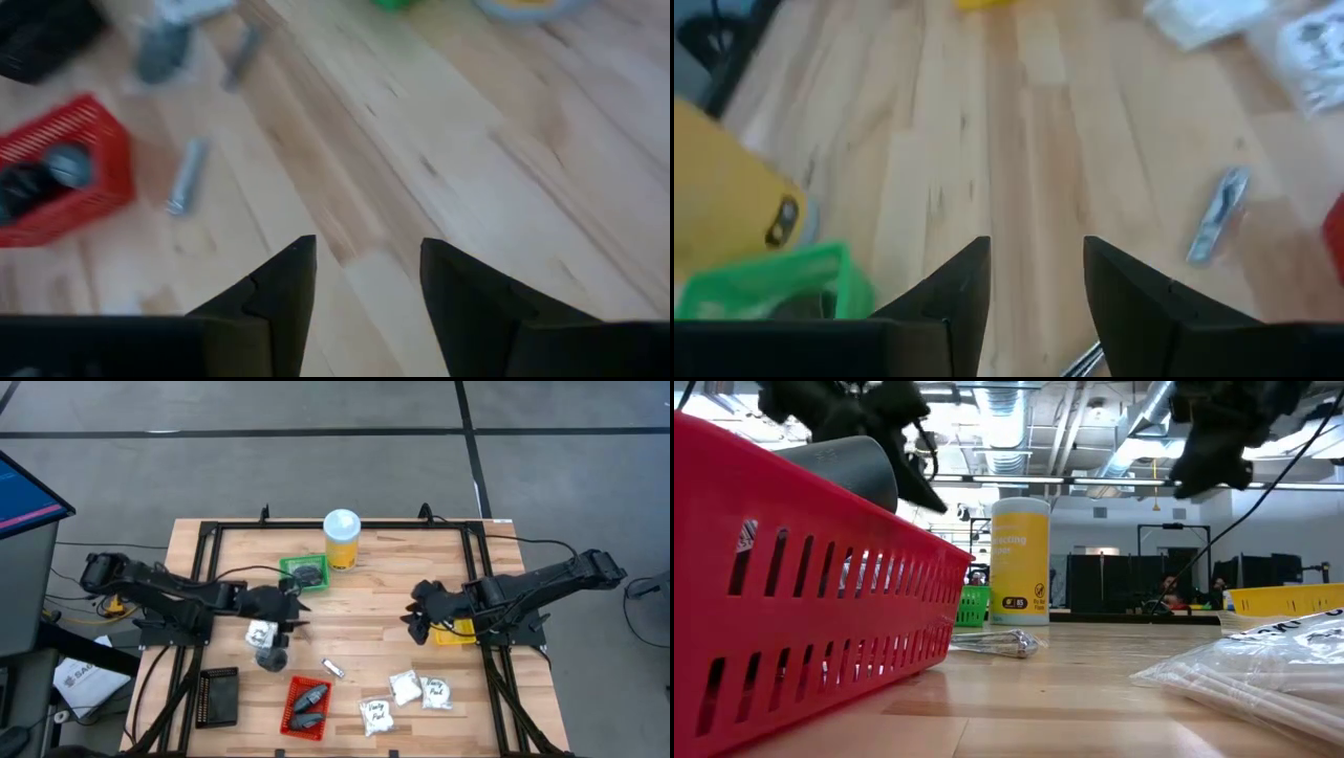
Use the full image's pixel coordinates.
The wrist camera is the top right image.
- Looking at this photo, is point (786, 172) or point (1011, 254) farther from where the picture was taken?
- Point (786, 172)
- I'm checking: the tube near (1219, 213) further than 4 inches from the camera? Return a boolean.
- True
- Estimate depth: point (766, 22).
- 19.0 inches
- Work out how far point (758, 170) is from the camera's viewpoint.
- 9.5 inches
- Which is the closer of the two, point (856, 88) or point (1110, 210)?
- Point (1110, 210)
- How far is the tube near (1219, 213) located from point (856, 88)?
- 14.7 inches
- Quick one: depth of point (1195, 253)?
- 8.8 inches
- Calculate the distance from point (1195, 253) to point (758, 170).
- 12.2 inches
